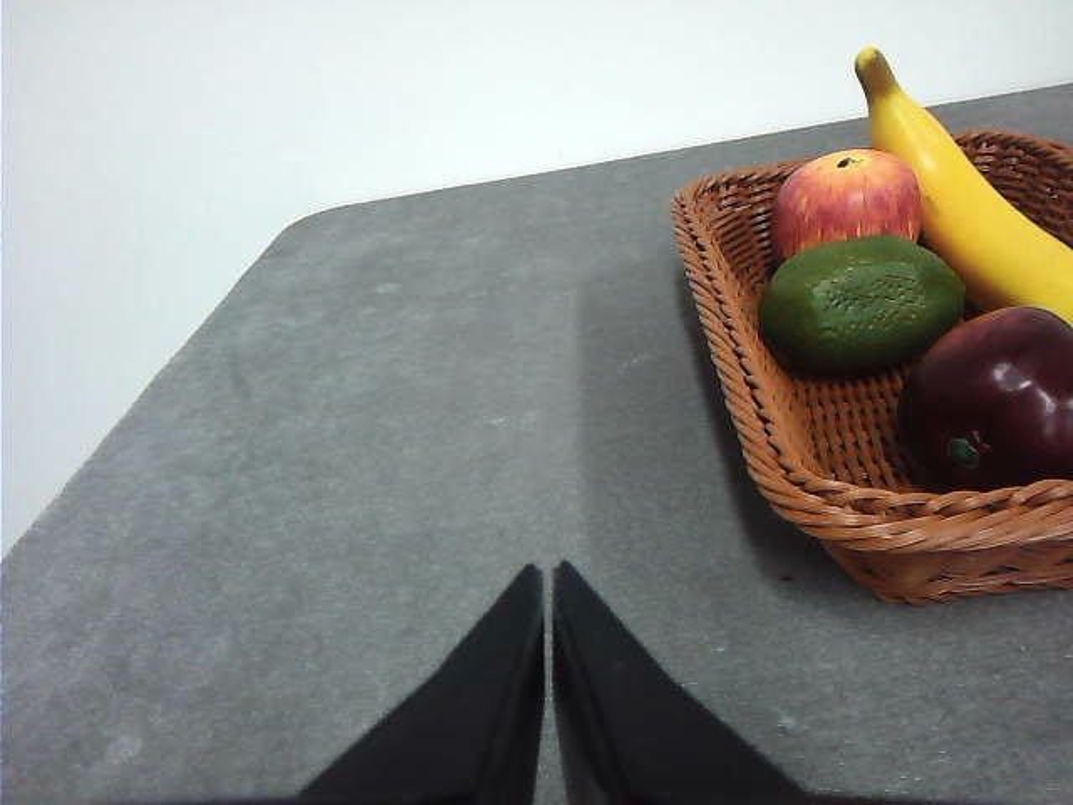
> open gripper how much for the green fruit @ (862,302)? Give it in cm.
5.5cm
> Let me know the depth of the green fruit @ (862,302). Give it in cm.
30.7cm
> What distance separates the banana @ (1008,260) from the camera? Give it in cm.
32.5cm
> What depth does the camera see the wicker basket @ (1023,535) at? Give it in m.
0.189m
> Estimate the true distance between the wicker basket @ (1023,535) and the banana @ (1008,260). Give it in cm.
18.2cm
